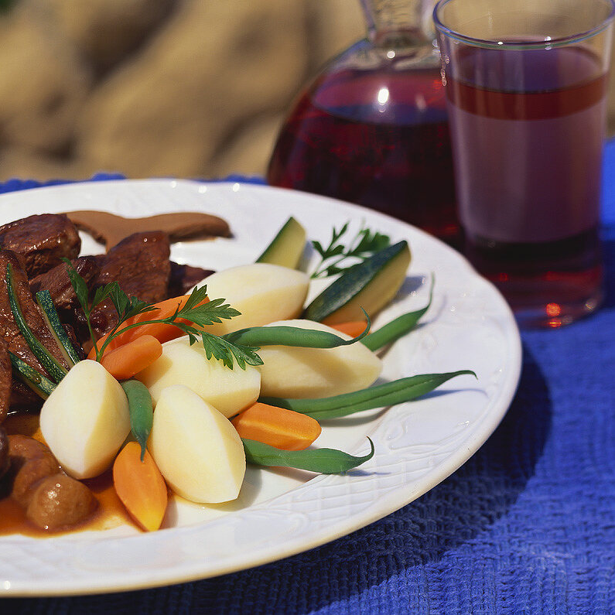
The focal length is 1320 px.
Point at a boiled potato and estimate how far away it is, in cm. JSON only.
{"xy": [201, 377], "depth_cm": 47.4}
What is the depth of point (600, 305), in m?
0.63
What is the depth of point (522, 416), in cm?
55.2
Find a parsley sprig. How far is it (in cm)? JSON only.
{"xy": [179, 319], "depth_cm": 50.0}
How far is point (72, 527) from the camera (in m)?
0.43
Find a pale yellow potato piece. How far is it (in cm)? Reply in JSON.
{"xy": [316, 367], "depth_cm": 49.8}
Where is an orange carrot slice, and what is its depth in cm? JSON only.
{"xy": [149, 327], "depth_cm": 50.2}
